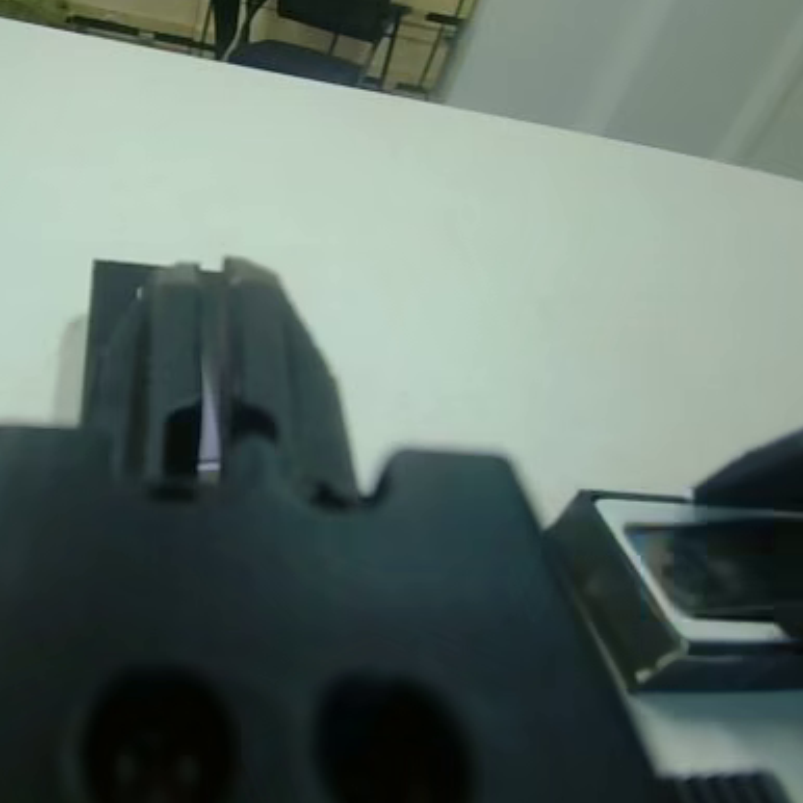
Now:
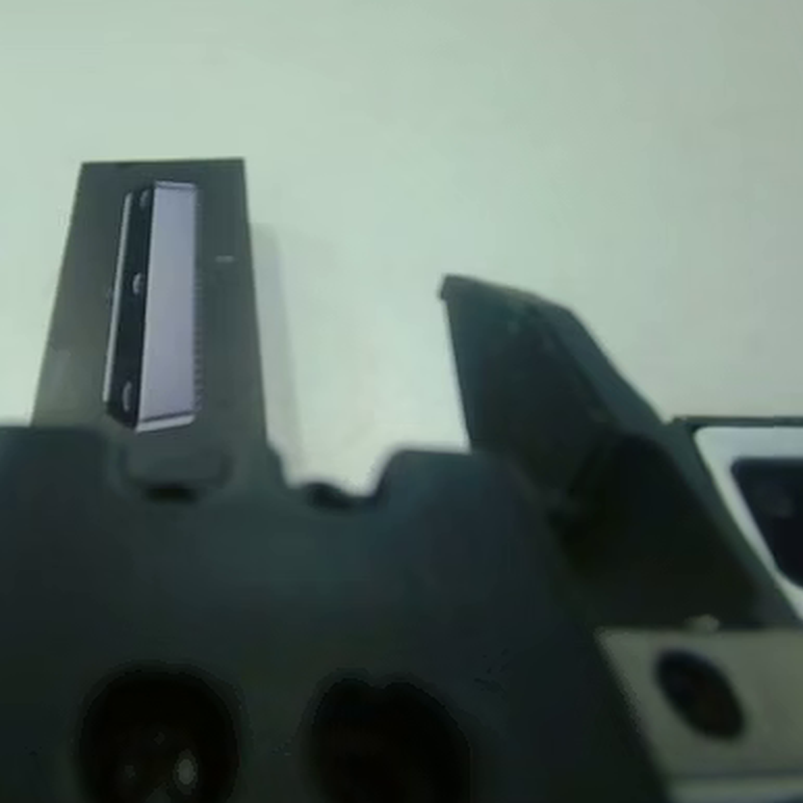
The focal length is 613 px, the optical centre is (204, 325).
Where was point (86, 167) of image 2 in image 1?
[98, 263]
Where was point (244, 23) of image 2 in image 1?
[203, 181]
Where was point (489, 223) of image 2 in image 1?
[415, 351]
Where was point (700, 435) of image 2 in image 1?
[598, 504]
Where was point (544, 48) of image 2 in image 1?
[433, 234]
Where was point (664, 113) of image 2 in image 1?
[525, 289]
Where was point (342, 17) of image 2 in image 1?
[280, 189]
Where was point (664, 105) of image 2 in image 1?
[524, 283]
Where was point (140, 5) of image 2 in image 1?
[113, 153]
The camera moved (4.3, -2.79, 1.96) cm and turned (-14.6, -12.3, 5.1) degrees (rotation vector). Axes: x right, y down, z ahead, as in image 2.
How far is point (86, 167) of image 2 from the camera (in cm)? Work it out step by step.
Same point in image 1: (98, 263)
Lens distortion: small
Corrected for the turn = (98, 263) rotated by (14.6, 12.3, -5.1) degrees = (216, 104)
Parallax in x = 216 − 86 = 130 px
Pixels from centre = 216 − 204 = 12 px
Depth = (focal length × move right − pixels from centre × move ahead) / parallax = (613 × 4.3 − 12 × 1.96) / 130 = (2635.9 − 23.52) / 130 = 2612.38 / 130 = 20.1 cm
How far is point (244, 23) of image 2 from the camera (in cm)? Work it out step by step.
Same point in image 1: (203, 181)
Lens distortion: small
Corrected for the turn = (203, 181) rotated by (14.6, 12.3, -5.1) degrees = (322, -10)
Parallax in x = 322 − 244 = 78 px
Pixels from centre = 322 − 204 = 118 px
Depth = (focal length × move right − pixels from centre × move ahead) / parallax = (613 × 4.3 − 118 × 1.96) / 78 = (2635.9 − 231.28) / 78 = 2404.62 / 78 = 30.8 cm
